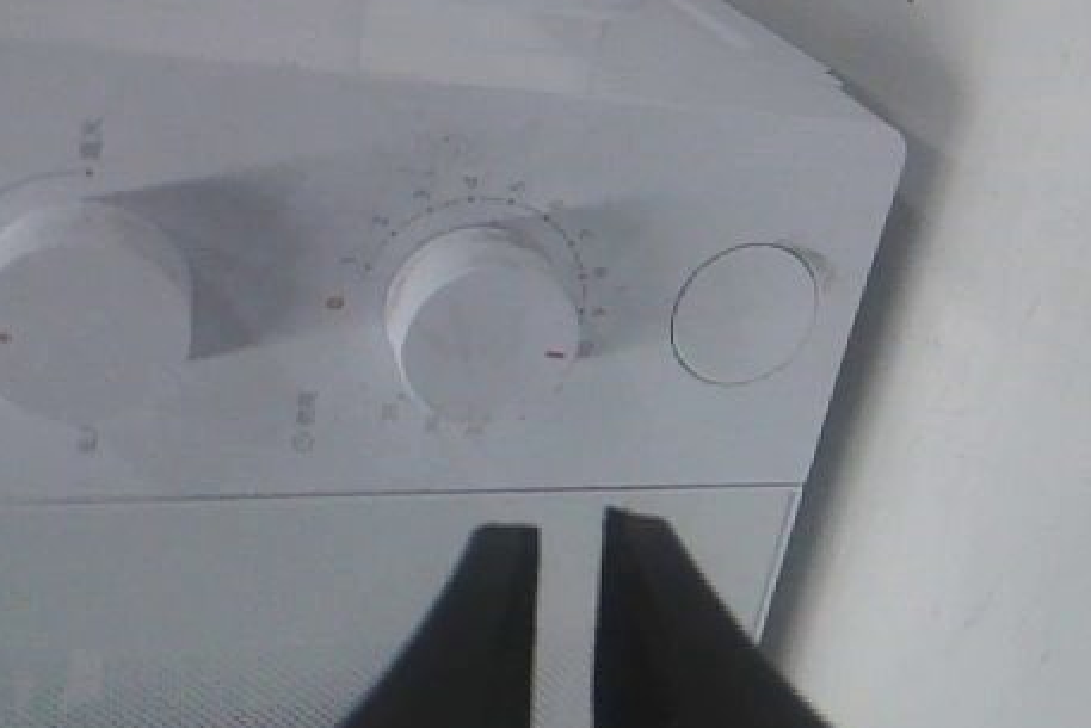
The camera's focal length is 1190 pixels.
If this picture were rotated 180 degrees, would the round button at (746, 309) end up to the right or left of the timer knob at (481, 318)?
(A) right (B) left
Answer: B
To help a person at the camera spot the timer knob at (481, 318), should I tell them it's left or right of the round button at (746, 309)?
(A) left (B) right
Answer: A
